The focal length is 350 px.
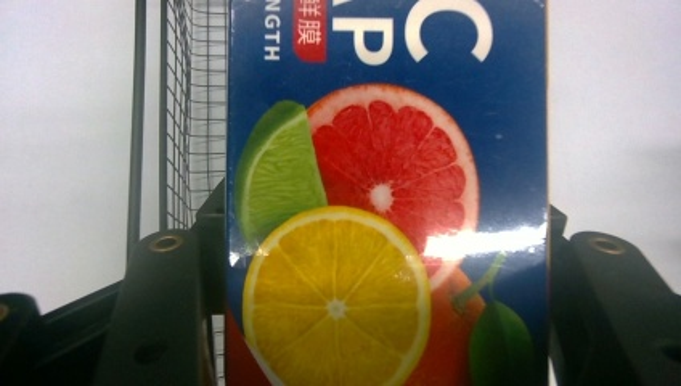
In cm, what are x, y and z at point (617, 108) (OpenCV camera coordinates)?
(24.4, -7.5, 30.5)

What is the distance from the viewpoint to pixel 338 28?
0.225 feet

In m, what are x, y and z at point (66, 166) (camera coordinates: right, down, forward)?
(-0.180, -0.018, 0.227)

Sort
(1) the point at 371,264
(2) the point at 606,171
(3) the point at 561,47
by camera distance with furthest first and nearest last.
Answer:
1. (3) the point at 561,47
2. (2) the point at 606,171
3. (1) the point at 371,264

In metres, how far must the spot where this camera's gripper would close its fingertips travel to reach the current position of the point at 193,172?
0.167

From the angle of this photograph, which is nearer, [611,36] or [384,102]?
[384,102]

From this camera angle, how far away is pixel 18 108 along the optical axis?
23.2 centimetres

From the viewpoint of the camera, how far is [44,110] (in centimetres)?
23.4

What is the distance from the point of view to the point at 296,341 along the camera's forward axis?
0.068 metres

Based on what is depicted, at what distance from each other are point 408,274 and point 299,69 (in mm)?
46

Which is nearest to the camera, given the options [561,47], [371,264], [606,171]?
[371,264]

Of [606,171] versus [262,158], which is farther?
[606,171]

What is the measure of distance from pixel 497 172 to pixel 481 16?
0.032 m

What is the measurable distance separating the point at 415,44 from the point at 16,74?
29.5 centimetres

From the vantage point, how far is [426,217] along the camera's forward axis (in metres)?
0.069

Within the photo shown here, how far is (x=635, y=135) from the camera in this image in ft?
0.987

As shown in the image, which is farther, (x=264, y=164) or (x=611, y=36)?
(x=611, y=36)

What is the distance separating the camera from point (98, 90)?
24.3cm

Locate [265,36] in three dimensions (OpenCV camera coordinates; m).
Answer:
(-0.015, -0.031, 0.070)

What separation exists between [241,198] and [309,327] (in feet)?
0.094

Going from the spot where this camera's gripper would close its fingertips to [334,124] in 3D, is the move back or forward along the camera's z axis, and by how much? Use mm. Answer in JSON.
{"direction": "back", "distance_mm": 39}

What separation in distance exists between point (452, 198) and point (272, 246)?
0.121ft

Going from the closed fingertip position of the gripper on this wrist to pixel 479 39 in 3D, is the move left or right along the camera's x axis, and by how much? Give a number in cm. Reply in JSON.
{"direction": "right", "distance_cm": 2.3}

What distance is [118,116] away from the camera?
0.787 ft

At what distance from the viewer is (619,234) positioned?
0.896 feet

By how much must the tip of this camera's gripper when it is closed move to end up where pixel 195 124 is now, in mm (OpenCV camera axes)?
(-107, -44, 138)
